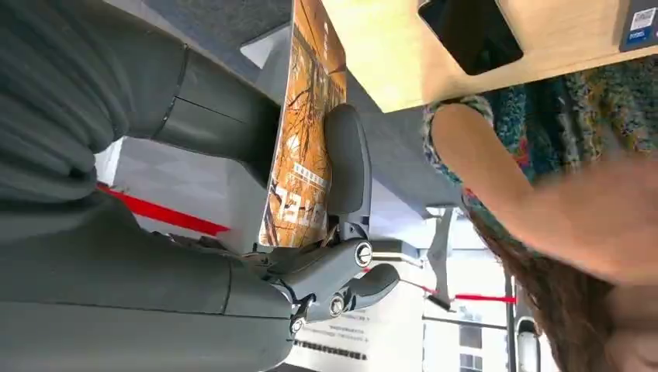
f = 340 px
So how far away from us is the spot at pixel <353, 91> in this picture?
The spot at pixel <353, 91> sits about 188 centimeters away.
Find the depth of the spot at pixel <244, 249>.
About 116 centimeters.
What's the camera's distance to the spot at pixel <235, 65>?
The spot at pixel <235, 65> sits about 182 centimeters away.
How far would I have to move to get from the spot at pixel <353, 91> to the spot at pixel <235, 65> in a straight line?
roughly 66 centimeters
